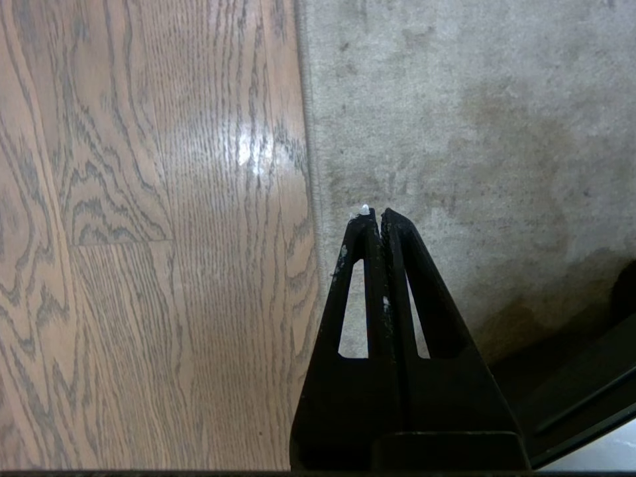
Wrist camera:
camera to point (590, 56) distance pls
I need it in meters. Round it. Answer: It's about 0.43 meters away.
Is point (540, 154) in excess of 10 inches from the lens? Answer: yes
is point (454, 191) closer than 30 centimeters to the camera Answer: no
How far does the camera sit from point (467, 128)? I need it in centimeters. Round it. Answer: About 45 centimeters from the camera.
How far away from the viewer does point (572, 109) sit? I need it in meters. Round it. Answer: Around 0.44 meters.
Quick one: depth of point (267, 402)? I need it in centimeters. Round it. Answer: Estimated at 55 centimeters.
